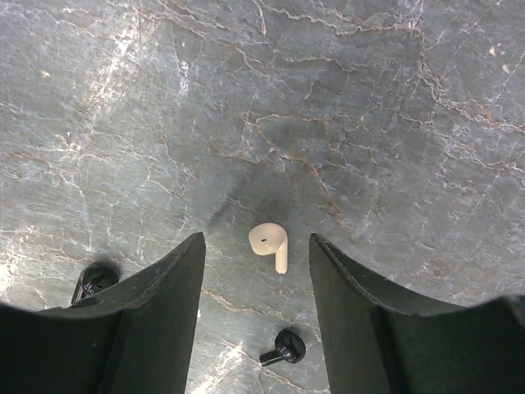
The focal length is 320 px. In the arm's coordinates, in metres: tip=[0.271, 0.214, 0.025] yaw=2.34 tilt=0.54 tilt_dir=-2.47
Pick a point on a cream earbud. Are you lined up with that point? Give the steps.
Cream earbud: pixel (268, 238)
Where the gripper would land: (256, 235)
Gap right in the picture ≈ 0.006 m
Gap up in the picture ≈ -0.001 m
Picture right, in the arm's axes = (cos(yaw), sin(yaw)) = (cos(2.34), sin(2.34)) = (-0.696, 0.718)
Picture up, in the arm's axes = (-sin(yaw), cos(yaw)) = (-0.718, -0.696)
Move = gap right × picture right + gap up × picture up = 0.006 × (-0.696, 0.718) + (-0.001) × (-0.718, -0.696) = (-0.003, 0.005) m
Target = tip + move = (0.271, 0.214) + (-0.003, 0.005) = (0.268, 0.219) m
Distance to move = √((-0.003)² + 0.005²) = 0.006 m
Lined up (within 0.02 m)? 0.006 < 0.02, so yes
